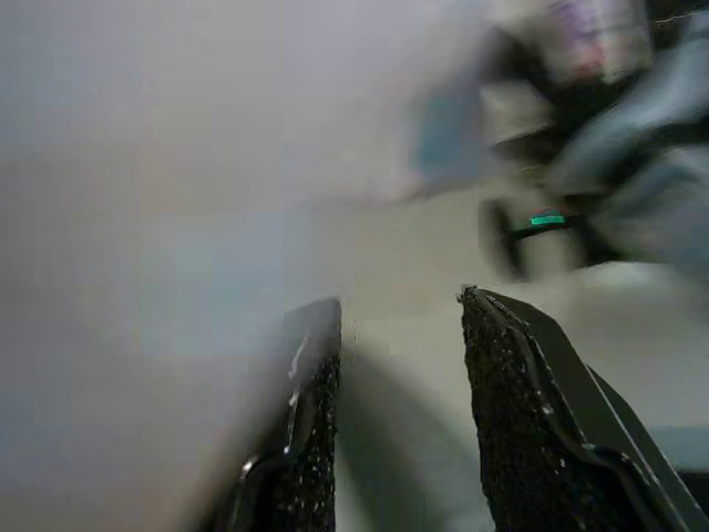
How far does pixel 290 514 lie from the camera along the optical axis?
0.062 m

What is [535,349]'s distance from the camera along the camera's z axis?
0.070 metres

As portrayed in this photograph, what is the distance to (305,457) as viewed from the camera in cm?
6.6

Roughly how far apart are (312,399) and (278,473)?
13 millimetres

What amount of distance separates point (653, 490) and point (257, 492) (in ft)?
0.161

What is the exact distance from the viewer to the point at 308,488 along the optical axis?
6.9cm

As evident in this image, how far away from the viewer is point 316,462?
7.2 cm

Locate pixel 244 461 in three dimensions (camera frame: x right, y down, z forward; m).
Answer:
(-0.015, 0.026, 0.060)

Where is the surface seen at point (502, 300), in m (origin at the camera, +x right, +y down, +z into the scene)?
(0.028, 0.007, 0.087)

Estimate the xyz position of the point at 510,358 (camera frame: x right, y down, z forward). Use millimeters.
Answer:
(25, 15, 74)

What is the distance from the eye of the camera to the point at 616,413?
6.1 cm

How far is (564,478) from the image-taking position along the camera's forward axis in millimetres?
60

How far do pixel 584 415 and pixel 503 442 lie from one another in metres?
0.020

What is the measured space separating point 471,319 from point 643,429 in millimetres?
43

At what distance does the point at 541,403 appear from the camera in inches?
2.49

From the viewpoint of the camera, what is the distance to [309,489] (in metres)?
0.070
